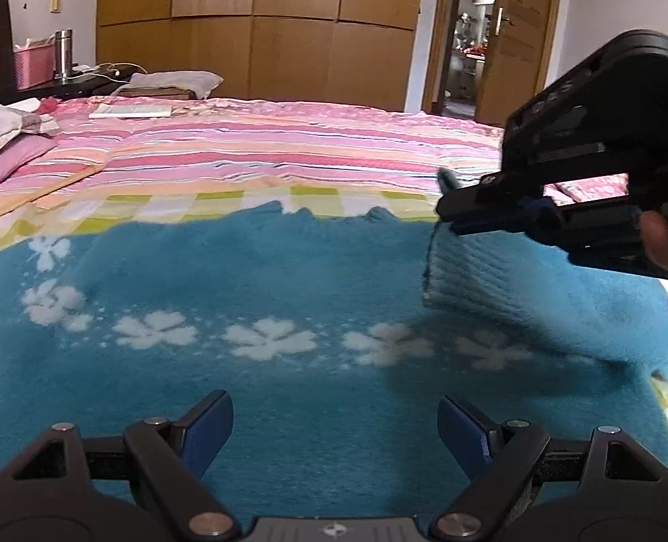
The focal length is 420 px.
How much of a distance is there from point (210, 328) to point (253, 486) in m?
0.112

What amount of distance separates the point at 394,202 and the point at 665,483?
17.41 inches

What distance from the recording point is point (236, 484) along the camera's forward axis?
163 mm

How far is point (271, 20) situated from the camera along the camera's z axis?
5.899 ft

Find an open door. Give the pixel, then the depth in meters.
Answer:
(524,12), 2.092 meters

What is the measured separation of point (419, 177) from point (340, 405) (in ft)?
1.524

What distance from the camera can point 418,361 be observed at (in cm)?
24.2

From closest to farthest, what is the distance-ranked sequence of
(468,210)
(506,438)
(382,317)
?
(506,438) → (468,210) → (382,317)

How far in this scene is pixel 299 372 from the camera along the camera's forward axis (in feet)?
0.743

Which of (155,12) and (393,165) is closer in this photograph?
(393,165)

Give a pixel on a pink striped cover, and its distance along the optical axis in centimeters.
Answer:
[273,146], 67.7 centimeters

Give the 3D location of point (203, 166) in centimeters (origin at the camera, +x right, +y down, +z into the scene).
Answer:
(-18.8, -15.4, 58.2)

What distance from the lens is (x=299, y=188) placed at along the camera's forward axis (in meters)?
0.493

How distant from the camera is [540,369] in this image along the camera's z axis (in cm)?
24.2

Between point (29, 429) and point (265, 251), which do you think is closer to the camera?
point (29, 429)

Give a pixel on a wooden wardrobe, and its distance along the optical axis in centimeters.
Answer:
(262, 9), 176.1 centimeters

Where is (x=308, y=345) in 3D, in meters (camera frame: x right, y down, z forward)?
(-0.015, 0.044, 0.246)

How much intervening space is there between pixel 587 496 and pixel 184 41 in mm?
2246

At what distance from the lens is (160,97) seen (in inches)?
44.02

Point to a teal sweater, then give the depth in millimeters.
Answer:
(229, 276), 297 millimeters

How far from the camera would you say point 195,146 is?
0.667 m
